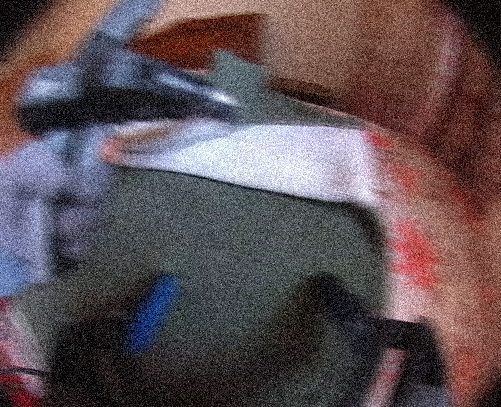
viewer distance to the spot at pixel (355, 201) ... 0.132 m
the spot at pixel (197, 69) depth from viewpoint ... 0.997 m
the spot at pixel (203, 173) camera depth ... 0.165 m
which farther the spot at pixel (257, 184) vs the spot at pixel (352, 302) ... The spot at pixel (257, 184)
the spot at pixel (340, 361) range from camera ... 0.078 m
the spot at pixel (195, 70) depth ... 0.964 m
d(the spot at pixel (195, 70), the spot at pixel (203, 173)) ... 1.268 m
